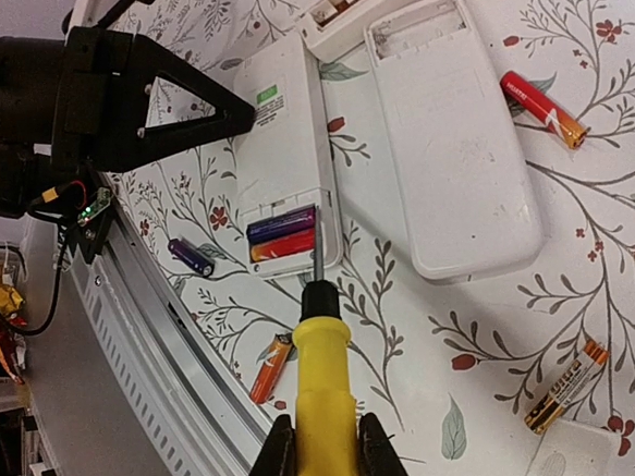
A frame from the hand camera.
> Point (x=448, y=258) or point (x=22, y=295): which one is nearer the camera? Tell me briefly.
Point (x=448, y=258), by the look of it.
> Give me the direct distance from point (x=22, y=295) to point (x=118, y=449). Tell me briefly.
approx 40.8 cm
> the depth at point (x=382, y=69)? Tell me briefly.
Somewhere near 15.9 cm.
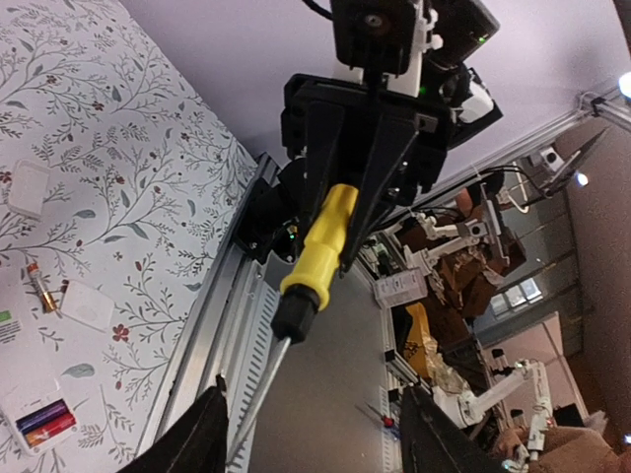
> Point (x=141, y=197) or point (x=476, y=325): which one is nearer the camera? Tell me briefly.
Point (x=141, y=197), by the look of it.
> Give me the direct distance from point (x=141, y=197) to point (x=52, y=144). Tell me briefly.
approx 12.6 cm
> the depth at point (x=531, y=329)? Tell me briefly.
Somewhere near 300.8 cm.
